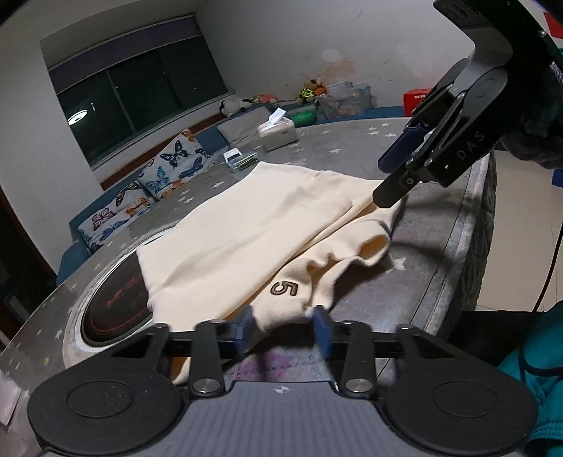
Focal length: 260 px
Q1. Which one's further back, the point at (147, 133) or the point at (359, 276)?
A1. The point at (147, 133) is deeper.

Q2. Please estimate how far the point at (142, 56) lies from the point at (359, 276). (Unit: mm)
A2. I get 3457 mm.

Q3. What's the depth to the point at (467, 116)? (Unit: mm)
A3. 103 mm.

